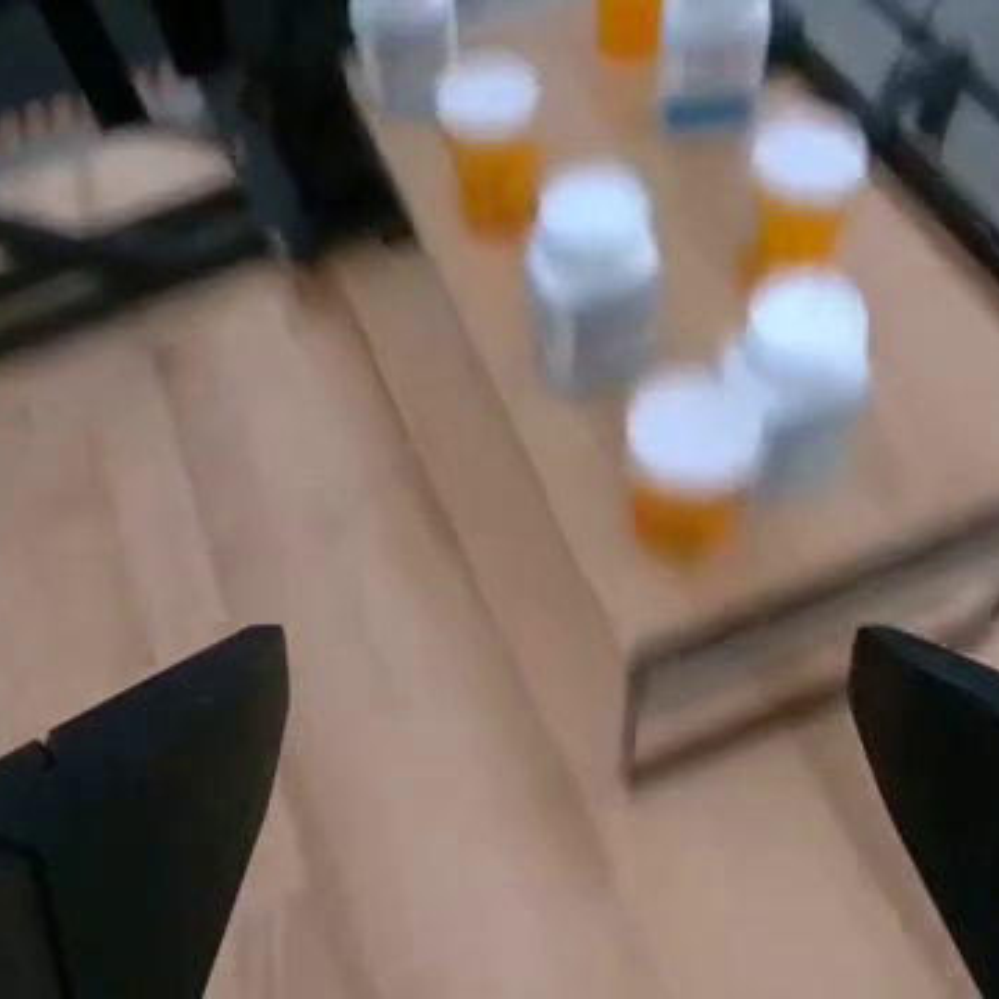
- fingertips → the white bottle at x=592, y=251: 10 inches
- left or right from the jaws to the round white cap at x=808, y=156: right
- the round white cap at x=808, y=156 forward distance from tips along the approach axis: 11 inches
